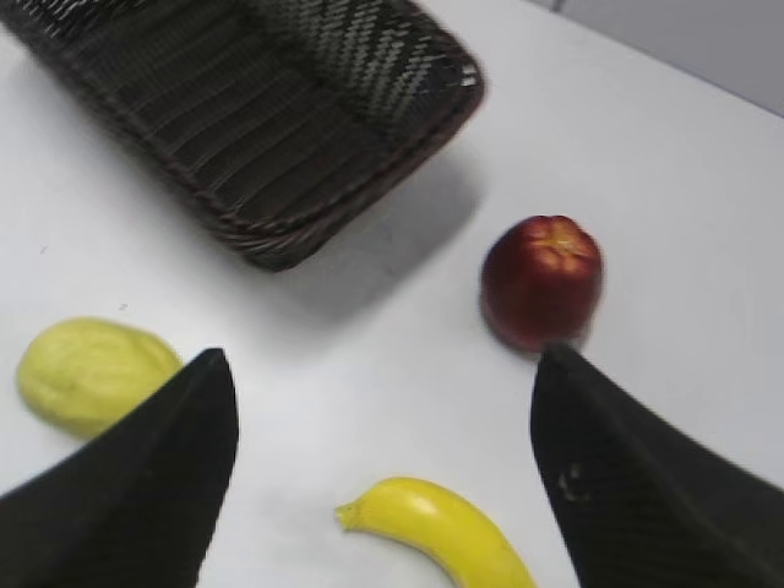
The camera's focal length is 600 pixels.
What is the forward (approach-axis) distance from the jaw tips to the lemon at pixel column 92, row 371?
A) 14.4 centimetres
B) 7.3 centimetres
A

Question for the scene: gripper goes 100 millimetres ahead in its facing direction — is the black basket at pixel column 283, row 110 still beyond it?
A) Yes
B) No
A

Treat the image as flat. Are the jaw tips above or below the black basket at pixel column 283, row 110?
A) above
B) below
B

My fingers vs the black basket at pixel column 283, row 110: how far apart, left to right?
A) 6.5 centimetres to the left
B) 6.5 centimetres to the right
A

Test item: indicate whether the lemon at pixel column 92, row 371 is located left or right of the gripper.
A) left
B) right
A

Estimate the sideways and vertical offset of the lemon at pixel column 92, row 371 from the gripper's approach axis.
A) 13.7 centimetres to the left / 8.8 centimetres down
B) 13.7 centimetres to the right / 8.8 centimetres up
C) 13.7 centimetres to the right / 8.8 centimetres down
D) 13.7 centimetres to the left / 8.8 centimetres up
A

